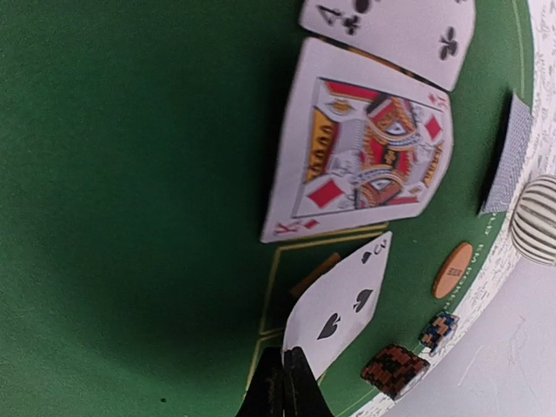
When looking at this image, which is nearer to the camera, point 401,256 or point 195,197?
point 195,197

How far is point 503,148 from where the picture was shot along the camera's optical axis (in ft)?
0.50

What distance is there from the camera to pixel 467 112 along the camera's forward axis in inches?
4.99

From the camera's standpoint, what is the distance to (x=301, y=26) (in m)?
0.07

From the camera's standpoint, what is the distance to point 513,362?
0.37 m

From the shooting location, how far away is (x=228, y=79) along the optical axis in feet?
0.22

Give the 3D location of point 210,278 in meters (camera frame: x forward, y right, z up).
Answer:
(0.090, -0.022, -0.022)

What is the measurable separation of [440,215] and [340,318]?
8.3 cm

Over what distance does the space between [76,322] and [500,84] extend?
23.8 centimetres

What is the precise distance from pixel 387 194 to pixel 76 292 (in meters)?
0.11

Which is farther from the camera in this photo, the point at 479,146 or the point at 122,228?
the point at 479,146

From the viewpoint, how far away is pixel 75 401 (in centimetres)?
8.1

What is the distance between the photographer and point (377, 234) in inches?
4.91

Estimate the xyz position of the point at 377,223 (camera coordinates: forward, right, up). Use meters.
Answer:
(0.121, 0.041, -0.007)

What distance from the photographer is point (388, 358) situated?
0.19 metres

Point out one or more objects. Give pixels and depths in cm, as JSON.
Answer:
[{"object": "spade card", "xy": [345, 300], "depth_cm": 12.1}, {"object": "green mat", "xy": [130, 174], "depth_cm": 6.5}, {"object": "orange disc", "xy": [452, 269], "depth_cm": 19.1}]

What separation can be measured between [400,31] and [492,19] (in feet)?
0.30

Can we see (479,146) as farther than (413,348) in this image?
No
